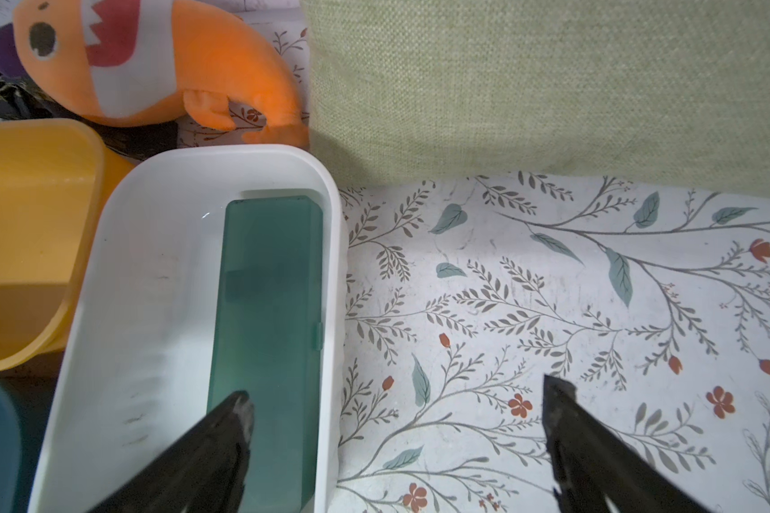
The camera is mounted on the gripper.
Of the green case seen at x=268, y=337 and the white tub seen at x=131, y=392, the object with the larger distance to the gripper's fingertips is the white tub.
The displacement taking the yellow tub seen at x=48, y=172 to the green case seen at x=268, y=337, expressed in the camera's left/right, up/down and forward/back, is 9.5 inches to the right, 4.7 inches down and 3.1 inches back.
